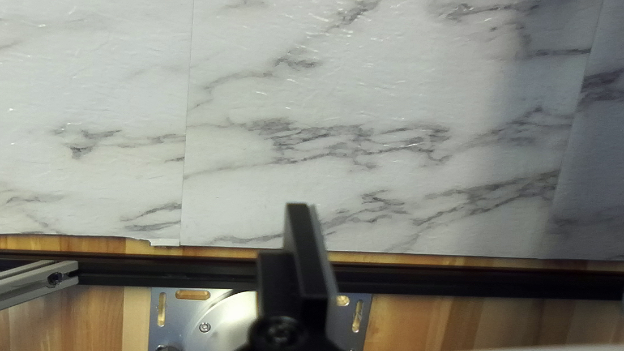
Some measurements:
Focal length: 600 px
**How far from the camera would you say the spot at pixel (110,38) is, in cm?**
41.6 cm

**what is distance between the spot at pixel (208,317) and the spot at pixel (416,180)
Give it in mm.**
202 mm

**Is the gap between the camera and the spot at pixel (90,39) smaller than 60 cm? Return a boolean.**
true

